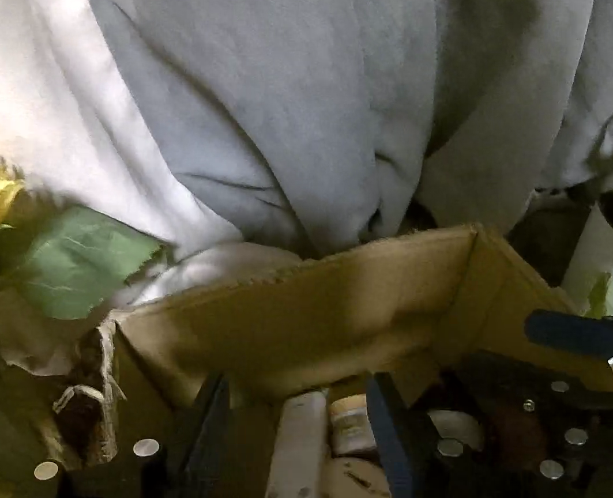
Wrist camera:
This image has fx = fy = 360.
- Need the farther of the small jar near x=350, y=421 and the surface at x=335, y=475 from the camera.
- The small jar near x=350, y=421.
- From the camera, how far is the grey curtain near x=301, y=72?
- 0.17 metres.
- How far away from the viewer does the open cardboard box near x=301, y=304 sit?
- 0.20 metres.
